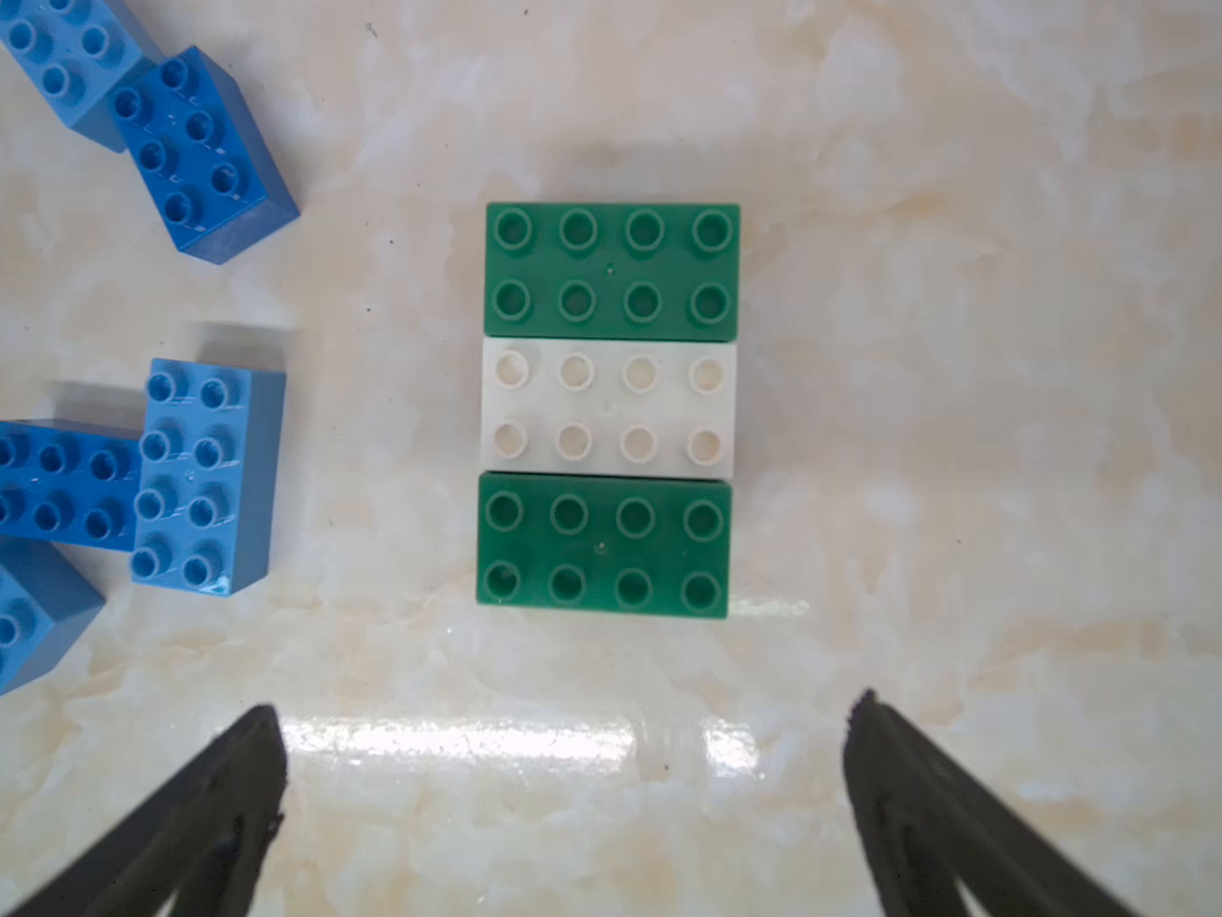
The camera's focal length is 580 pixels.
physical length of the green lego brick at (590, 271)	6cm.
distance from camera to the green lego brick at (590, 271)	15cm.
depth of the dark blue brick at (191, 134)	17cm.
